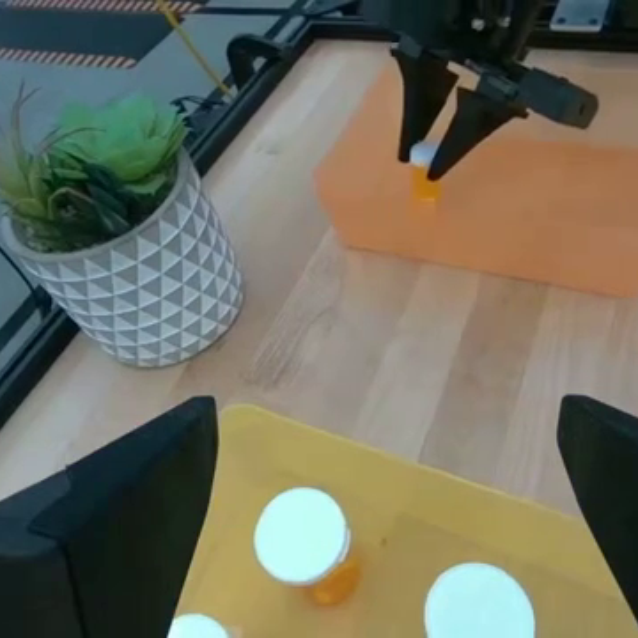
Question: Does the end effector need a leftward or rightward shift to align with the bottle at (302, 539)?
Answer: My answer: left.

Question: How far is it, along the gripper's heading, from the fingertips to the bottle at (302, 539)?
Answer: 12.2 cm forward.

